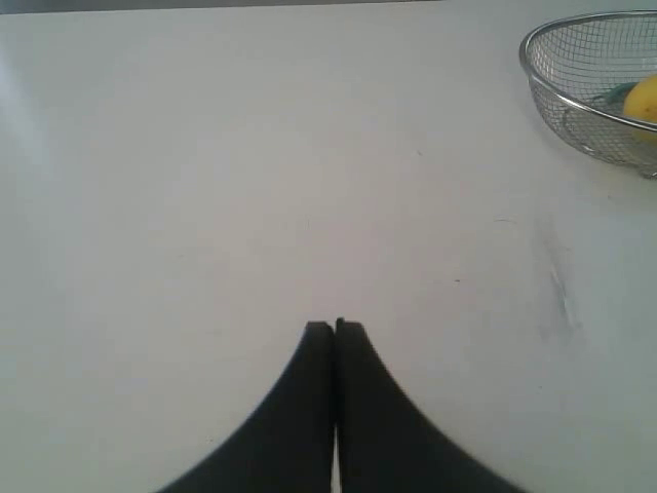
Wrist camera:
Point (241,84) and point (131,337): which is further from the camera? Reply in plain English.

Point (241,84) is deeper.

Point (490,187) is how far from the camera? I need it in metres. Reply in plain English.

The depth is 0.377 m.

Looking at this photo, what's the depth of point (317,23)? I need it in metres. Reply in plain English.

Around 0.630 m.

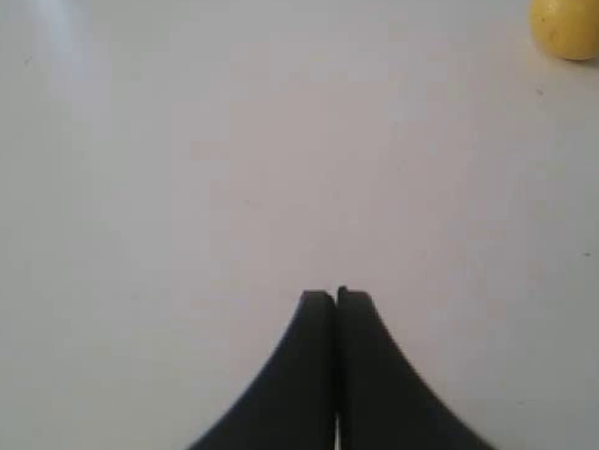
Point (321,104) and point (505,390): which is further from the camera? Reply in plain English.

Point (321,104) is deeper.

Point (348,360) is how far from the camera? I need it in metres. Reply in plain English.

The depth is 0.093 m.

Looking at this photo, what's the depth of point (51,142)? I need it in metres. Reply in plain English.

Around 0.374 m.

